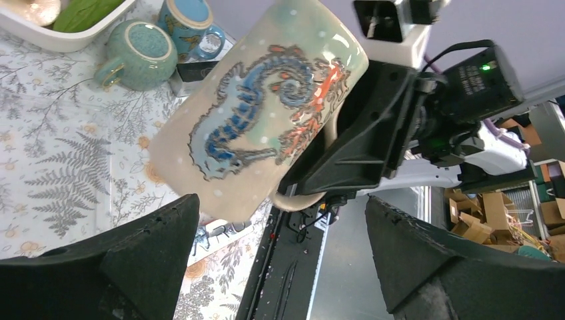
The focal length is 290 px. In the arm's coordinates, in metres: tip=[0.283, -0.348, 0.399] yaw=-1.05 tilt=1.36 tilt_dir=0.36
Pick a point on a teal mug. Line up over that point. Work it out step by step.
Teal mug: at (140, 66)
Spot straight below the gripper: (241, 214)
Gap right in the image ≈ -0.061 m
Gap up in the image ≈ 0.283 m
Image right, in the arm's axes = (cos(yaw), sin(yaw)) = (cos(-1.05), sin(-1.05)) = (0.498, -0.867)
Image up, in the arm's axes = (-sin(yaw), cos(yaw)) = (0.867, 0.498)
Move = gap right * image right + gap up * image up = -0.061 * (0.498, -0.867) + 0.283 * (0.867, 0.498) = (0.215, 0.194) m
Goal = tip + move = (0.283, -0.348) + (0.215, 0.194) = (0.498, -0.154) m
Distance to move = sqrt(0.215^2 + 0.194^2) = 0.290 m
Lined up to begin with (within 0.02 m)? 0.290 >= 0.02, so no
